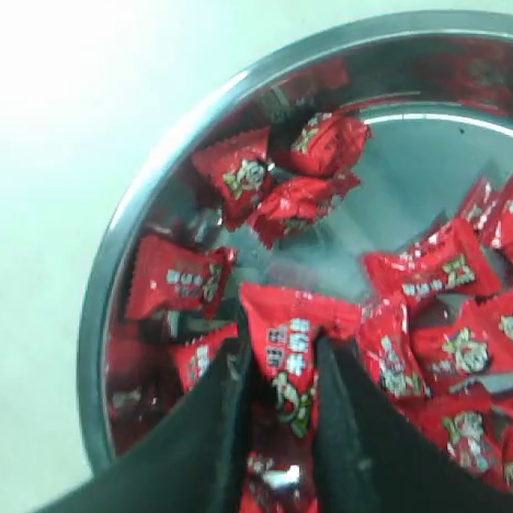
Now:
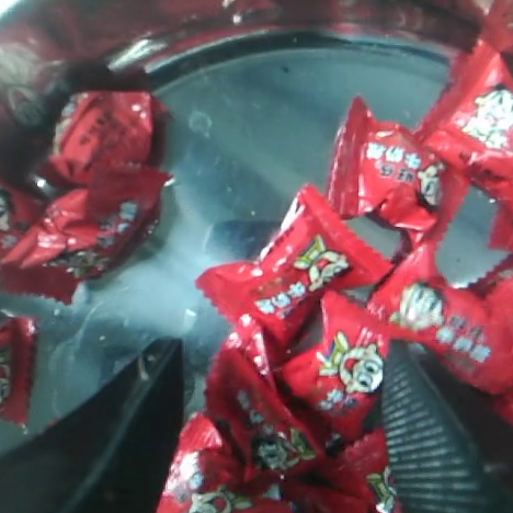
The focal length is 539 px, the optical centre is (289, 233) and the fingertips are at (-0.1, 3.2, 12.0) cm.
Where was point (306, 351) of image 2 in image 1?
[430, 328]
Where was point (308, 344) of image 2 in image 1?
[431, 324]
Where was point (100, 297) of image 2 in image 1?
[286, 250]
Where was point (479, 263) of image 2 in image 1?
out of view
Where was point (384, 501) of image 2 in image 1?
[452, 436]
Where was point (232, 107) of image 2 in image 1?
[415, 148]
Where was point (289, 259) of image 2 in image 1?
[440, 263]
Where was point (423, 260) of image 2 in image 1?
out of view
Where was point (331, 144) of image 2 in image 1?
[474, 193]
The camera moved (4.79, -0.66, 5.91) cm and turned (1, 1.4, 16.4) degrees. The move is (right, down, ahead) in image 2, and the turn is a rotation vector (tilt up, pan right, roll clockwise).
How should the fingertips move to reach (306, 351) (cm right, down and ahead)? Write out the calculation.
Match in image 1: (430, 328)
Lens distortion: small
Without the rotation = (430, 328) rotated by (-1, -1.4, -16.4) degrees = (439, 295)
Parallax in x = 439 - 306 = 133 px
Pixels from centre = 439 - 289 = 150 px
Depth = (focal length * move right - pixels from centre * move ahead) / parallax = (539 * 4.79 - 150 * 5.91) / 133 = (2581.81 - 886.5) / 133 = 1695.31 / 133 = 12.7 cm
Right of the camera = (x - centre x) * depth / focal length = (306 - 289) * 12.7 / 539 = 0.4 cm
Down from the camera = (y - centre y) * depth / focal length = (351 - 233) * 12.7 / 539 = 2.8 cm
From the fingertips = (right, down, depth) - fingertips = (0.4, 2.8, 12.7) - (-0.1, 3.2, 12.0) = (0.5, -0.4, 0.7) cm
Between the fingers? maybe
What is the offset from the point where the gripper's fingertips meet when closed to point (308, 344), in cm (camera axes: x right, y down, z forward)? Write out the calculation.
Match in image 1: (431, 324)
Lens distortion: small
Without the rotation = (431, 324) rotated by (-1, -1.4, -16.4) degrees = (439, 291)
Parallax in x = 439 - 308 = 131 px
Pixels from centre = 439 - 289 = 150 px
Depth = (focal length * move right - pixels from centre * move ahead) / parallax = (539 * 4.79 - 150 * 5.91) / 131 = (2581.81 - 886.5) / 131 = 1695.31 / 131 = 12.9 cm
Right of the camera = (x - centre x) * depth / focal length = (308 - 289) * 12.9 / 539 = 0.5 cm
Down from the camera = (y - centre y) * depth / focal length = (344 - 233) * 12.9 / 539 = 2.7 cm
From the fingertips = (right, down, depth) - fingertips = (0.5, 2.7, 12.9) - (-0.1, 3.2, 12.0) = (0.6, -0.5, 0.9) cm
Between the fingers? maybe
